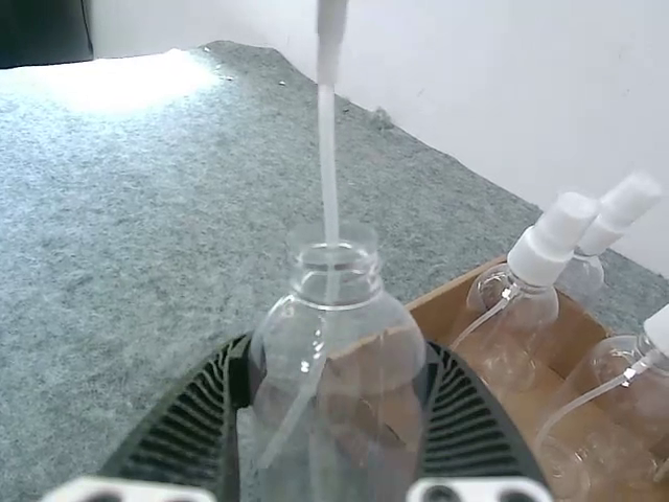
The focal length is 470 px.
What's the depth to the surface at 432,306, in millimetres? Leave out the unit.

283

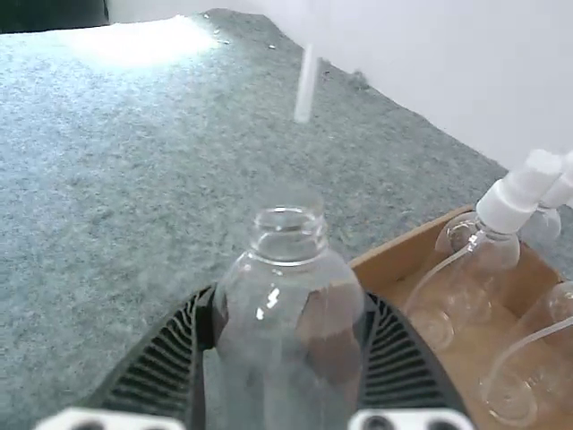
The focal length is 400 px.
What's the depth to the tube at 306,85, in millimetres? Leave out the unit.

514

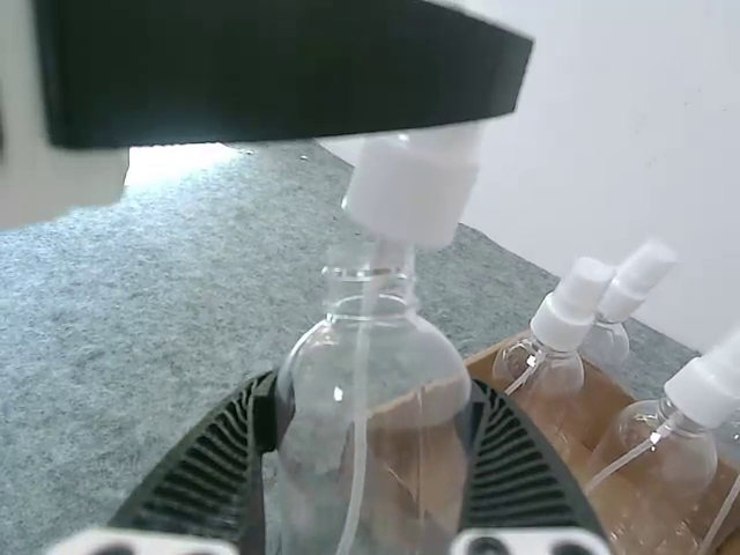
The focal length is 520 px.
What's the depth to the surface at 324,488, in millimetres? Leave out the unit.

118

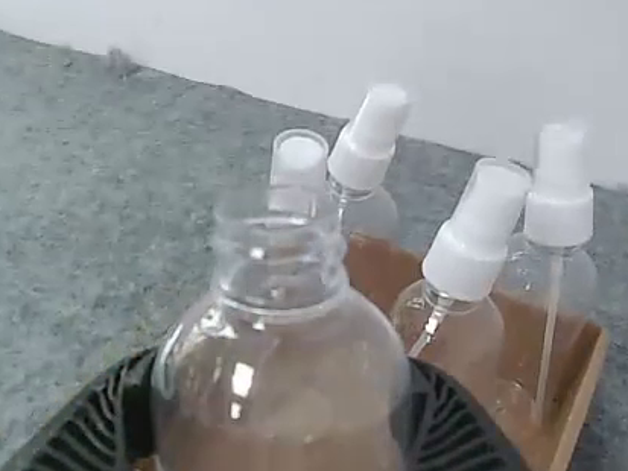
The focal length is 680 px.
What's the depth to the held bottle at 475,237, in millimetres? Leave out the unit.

214

